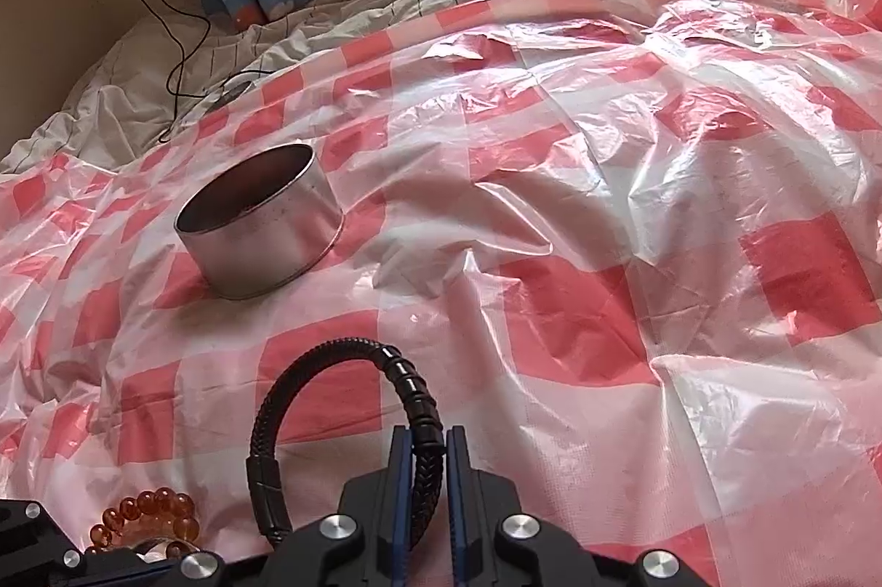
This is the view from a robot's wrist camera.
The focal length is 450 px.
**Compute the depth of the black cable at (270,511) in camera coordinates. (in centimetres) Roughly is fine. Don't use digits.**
Fourteen centimetres

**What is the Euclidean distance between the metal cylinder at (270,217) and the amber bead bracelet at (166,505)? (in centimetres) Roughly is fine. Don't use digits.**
Fifteen centimetres

